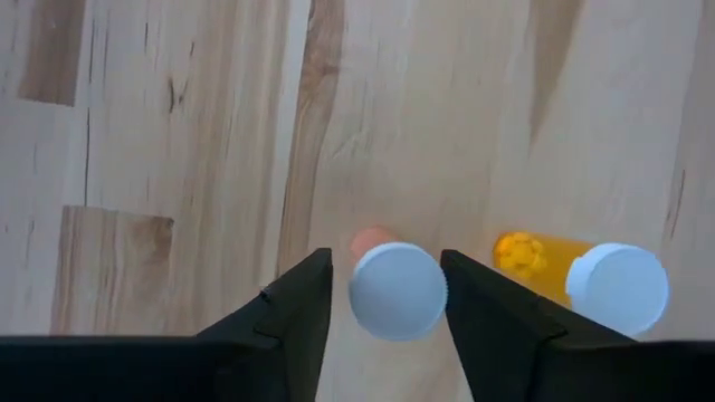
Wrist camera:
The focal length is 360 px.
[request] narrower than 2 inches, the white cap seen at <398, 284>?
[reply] yep
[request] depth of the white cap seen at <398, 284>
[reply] 3.5 inches
